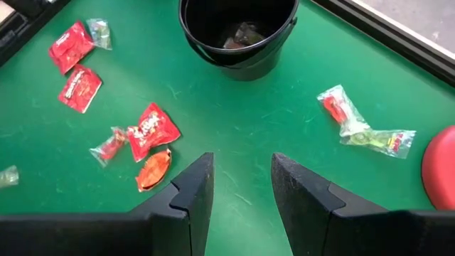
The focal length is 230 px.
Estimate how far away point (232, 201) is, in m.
0.331
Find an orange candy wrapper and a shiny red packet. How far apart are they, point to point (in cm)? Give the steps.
Orange candy wrapper: at (157, 164), depth ≈ 34.9 cm
Shiny red packet: at (73, 45), depth ≈ 45.3 cm
Difference across the image ≈ 29.4 cm
Depth difference = 45.3 − 34.9 = 10.4 cm
Straight-line distance = √(difference across the image² + depth difference²) = √(29.4² + 10.4²) = 31.2 cm
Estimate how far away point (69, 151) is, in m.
0.408
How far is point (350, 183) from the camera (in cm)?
30.6
